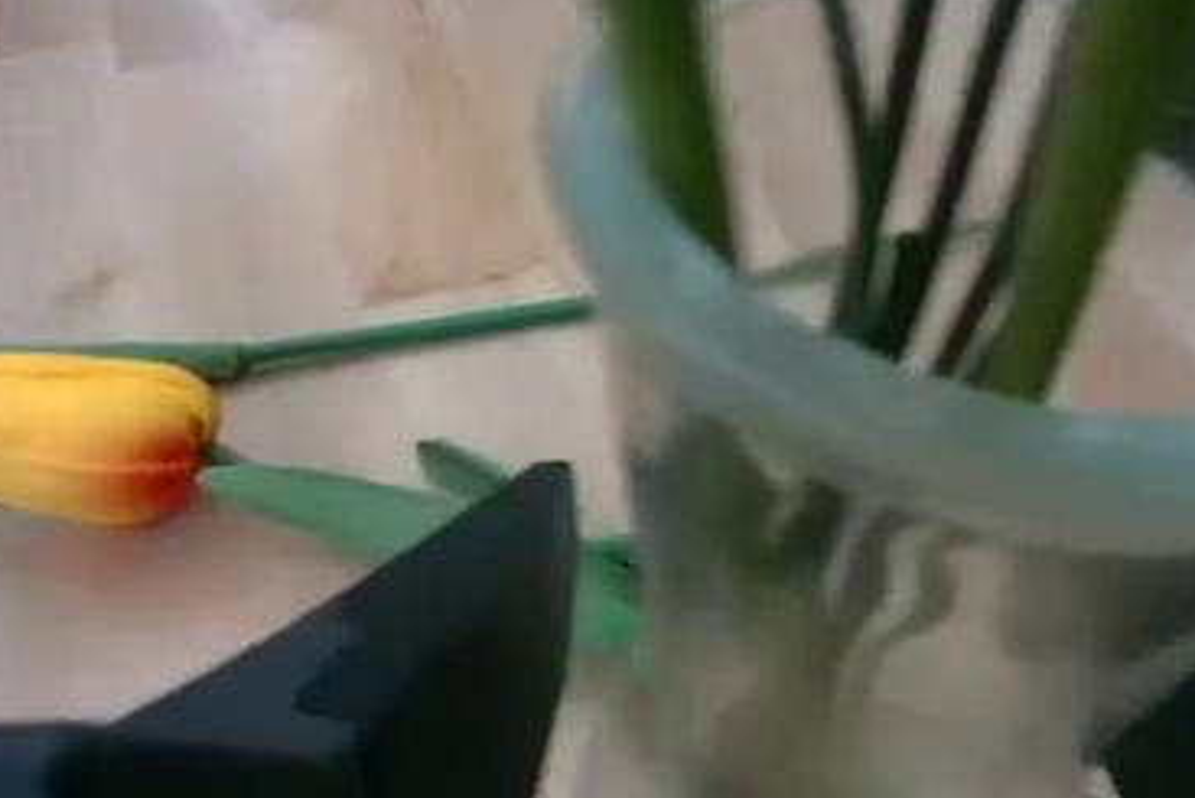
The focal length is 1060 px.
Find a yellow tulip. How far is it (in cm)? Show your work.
Pixel: (66, 434)
Edges: (52, 516), (65, 357)
Size in the image = sqrt((65 - 52)^2 + (516 - 357)^2) = 160 px
Actual size ≈ 2.8 cm
Distance from the camera = focal length * actual size / size in the image = 1060 * 2.8 / 160 = 18.6 cm
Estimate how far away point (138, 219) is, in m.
0.263
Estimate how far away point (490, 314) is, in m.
0.248
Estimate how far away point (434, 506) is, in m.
0.187
